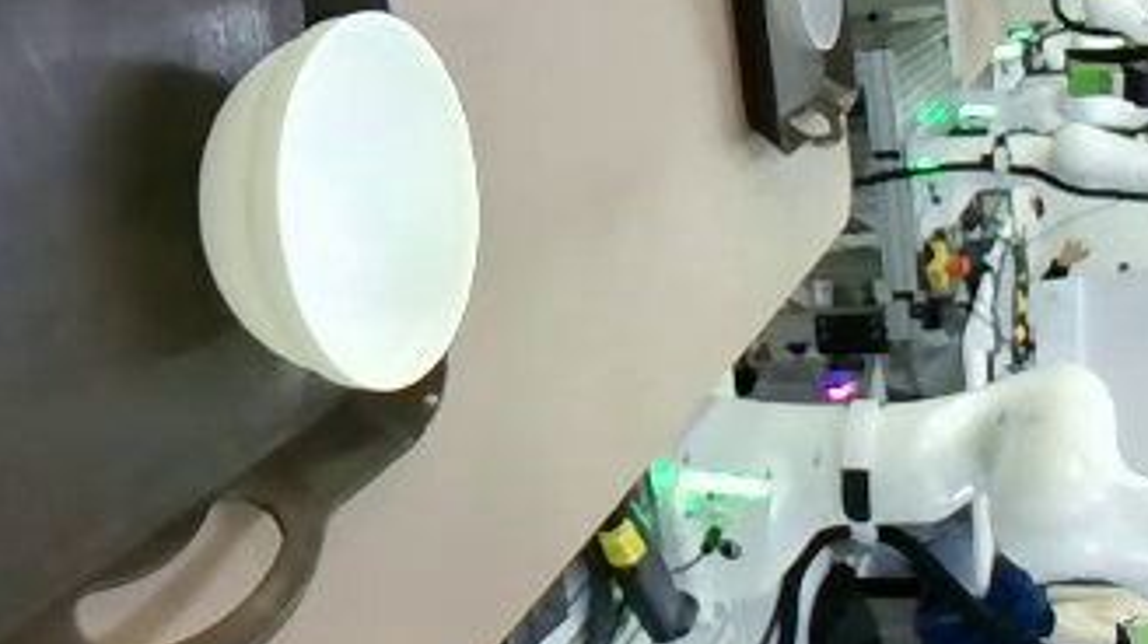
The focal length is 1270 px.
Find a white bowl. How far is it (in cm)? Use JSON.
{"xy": [344, 201], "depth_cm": 37.0}
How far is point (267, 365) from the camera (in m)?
0.401
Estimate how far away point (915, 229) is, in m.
2.848
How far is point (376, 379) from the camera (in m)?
0.361
